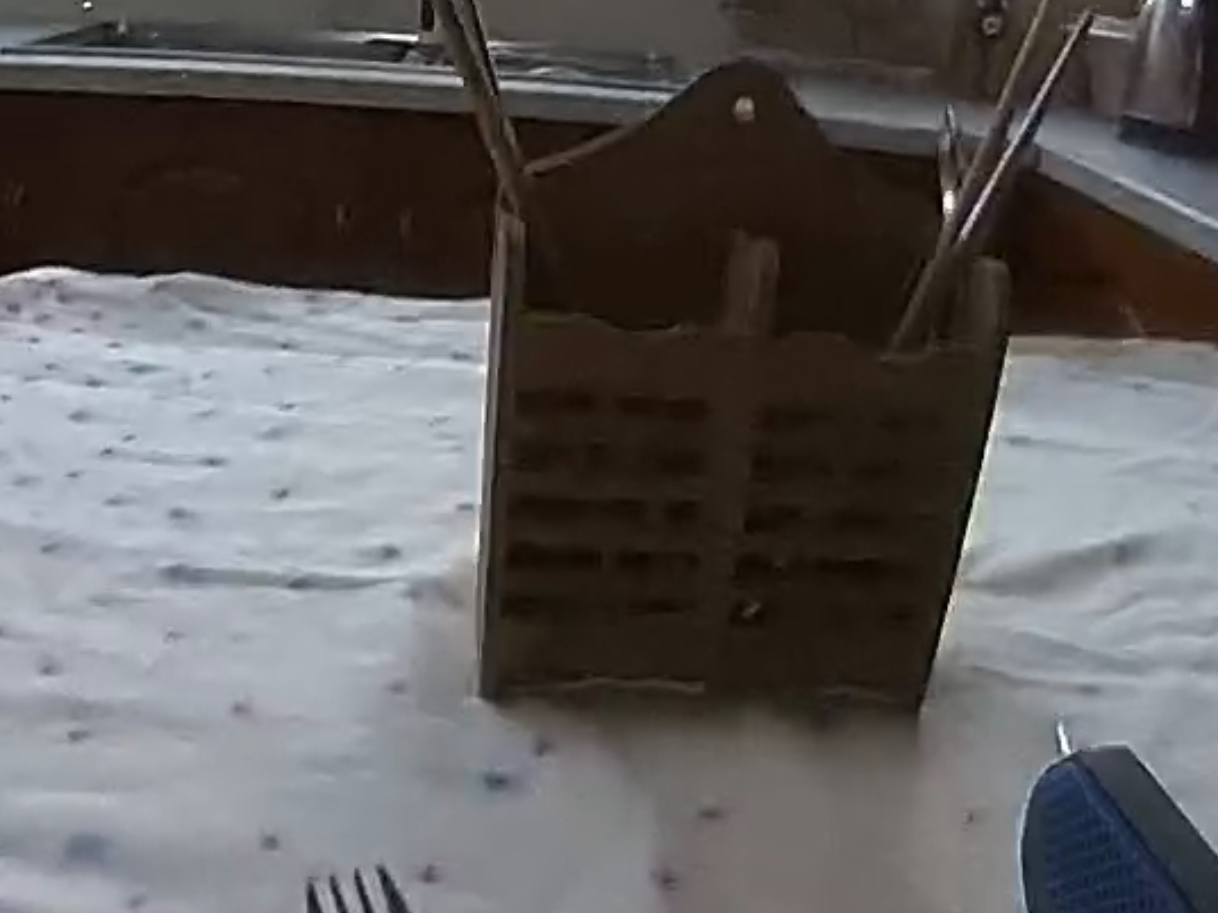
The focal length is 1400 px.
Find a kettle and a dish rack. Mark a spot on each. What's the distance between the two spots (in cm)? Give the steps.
Kettle: at (1191, 19), depth ≈ 142.9 cm
Dish rack: at (723, 491), depth ≈ 39.3 cm
Gap in the image plane ≈ 89.5 cm
Depth gap = 142.9 − 39.3 = 103.6 cm
Straight-line distance = √(gap in the image plane² + depth gap²) = √(89.5² + 103.6²) = 136.9 cm
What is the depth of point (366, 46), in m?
1.817
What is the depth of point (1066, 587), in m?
0.496
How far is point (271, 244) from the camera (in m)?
1.492
